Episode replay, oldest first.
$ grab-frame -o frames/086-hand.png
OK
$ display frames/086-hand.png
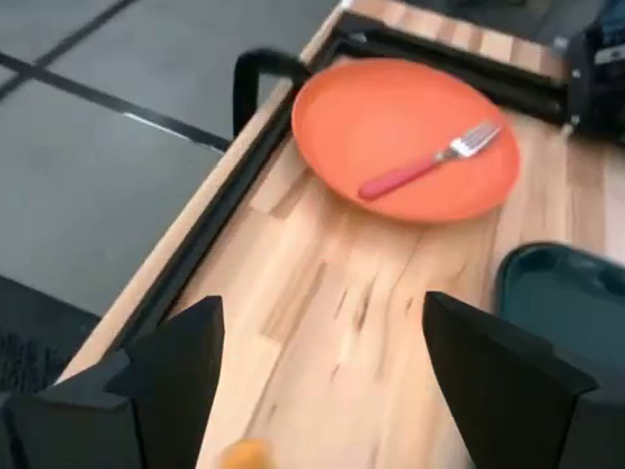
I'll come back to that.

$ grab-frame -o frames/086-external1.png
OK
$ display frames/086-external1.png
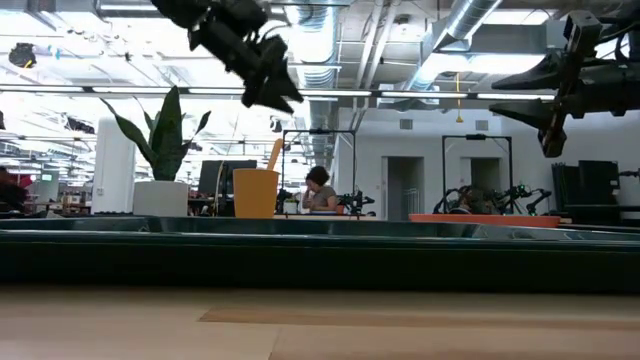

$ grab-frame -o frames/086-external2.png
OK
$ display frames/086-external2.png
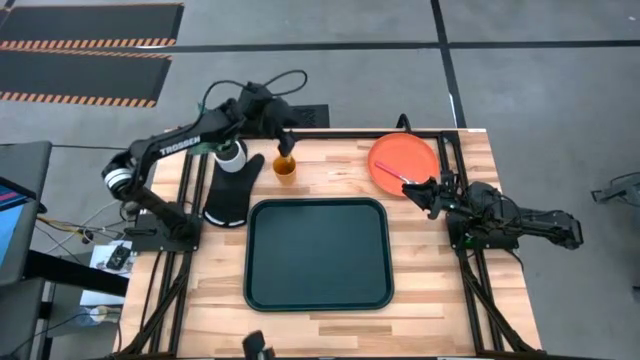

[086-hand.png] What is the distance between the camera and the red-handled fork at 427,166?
481 millimeters
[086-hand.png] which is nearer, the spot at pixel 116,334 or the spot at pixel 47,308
the spot at pixel 116,334
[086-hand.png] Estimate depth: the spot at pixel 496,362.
77 millimeters
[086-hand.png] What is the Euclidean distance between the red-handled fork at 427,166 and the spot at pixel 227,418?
335 millimeters
